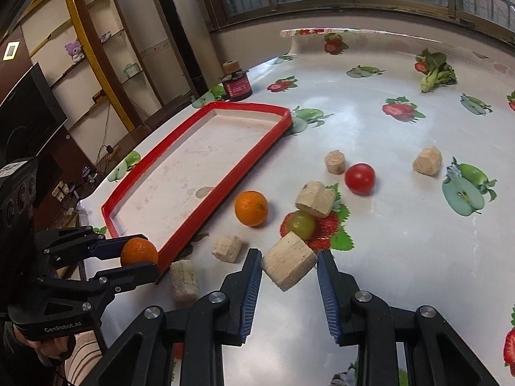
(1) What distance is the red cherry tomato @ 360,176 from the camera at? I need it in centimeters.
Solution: 21.3 centimeters.
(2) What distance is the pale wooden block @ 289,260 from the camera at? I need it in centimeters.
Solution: 11.6 centimeters.
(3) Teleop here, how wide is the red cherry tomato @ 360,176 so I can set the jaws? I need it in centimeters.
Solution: 3.2 centimeters.
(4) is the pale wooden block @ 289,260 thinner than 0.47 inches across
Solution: No.
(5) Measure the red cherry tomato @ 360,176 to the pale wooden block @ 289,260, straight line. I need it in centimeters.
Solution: 13.3 centimeters.
